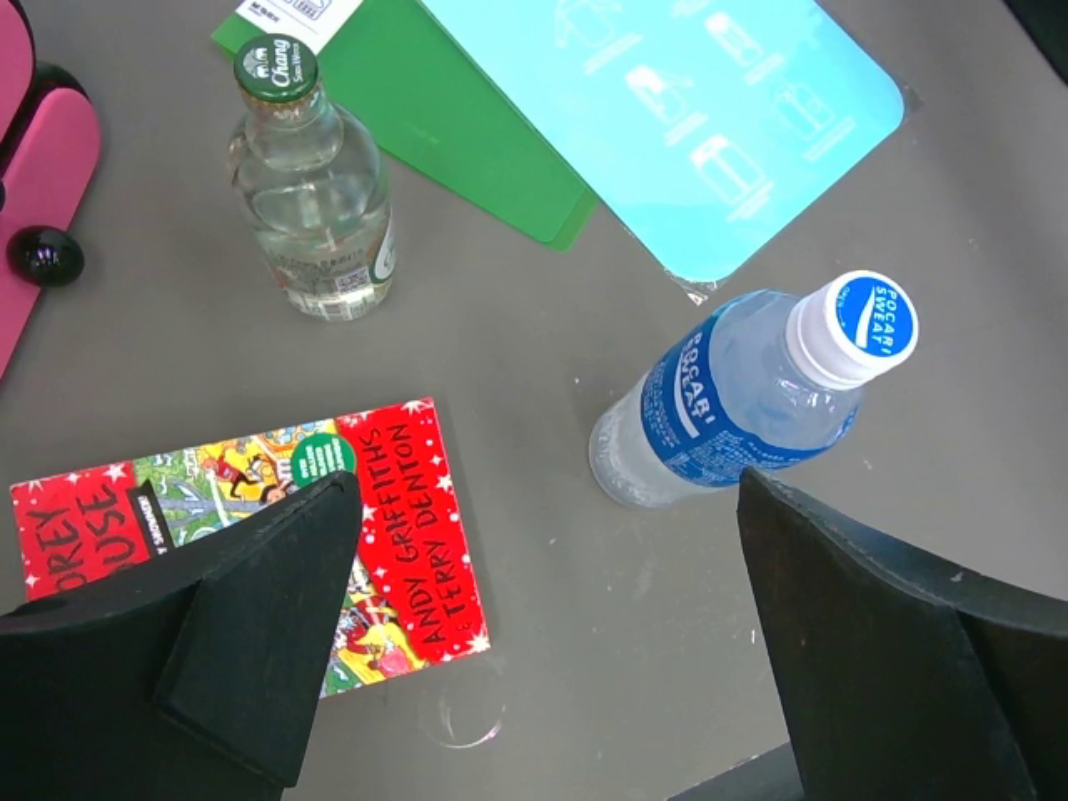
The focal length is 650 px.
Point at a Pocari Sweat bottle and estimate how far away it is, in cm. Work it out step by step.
Position in the image: (761, 387)
Edges: (725, 305), (780, 468)
Size in the image = √((780 − 725)² + (468 − 305)²) = 172 px
Real size ≈ 6.0 cm
Distance = focal length × real size / size in the image = 650 × 6.0 / 172 = 22.7 cm
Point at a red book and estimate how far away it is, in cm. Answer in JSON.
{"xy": [97, 521], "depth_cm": 30.2}
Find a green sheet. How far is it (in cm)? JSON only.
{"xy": [394, 67], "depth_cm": 41.0}
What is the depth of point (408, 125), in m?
0.403
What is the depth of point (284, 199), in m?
0.256
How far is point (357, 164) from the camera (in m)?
0.265
